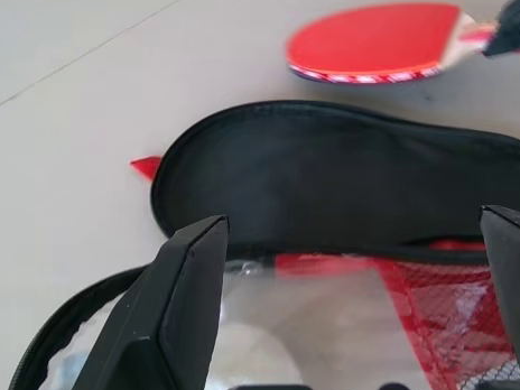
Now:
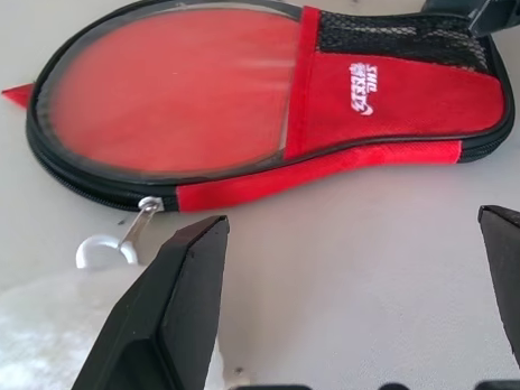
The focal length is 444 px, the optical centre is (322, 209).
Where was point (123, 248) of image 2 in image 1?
hidden
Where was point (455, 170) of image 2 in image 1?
hidden
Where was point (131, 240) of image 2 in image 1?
hidden
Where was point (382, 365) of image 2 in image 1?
out of view
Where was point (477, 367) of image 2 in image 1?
out of view
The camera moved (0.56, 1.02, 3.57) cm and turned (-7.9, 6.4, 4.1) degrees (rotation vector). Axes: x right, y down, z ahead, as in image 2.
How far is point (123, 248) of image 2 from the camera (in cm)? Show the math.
Match in image 1: hidden, so can't triangulate
Depth ≈ 21.0 cm
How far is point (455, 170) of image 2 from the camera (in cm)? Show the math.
Match in image 1: hidden, so can't triangulate
Depth ≈ 25.0 cm
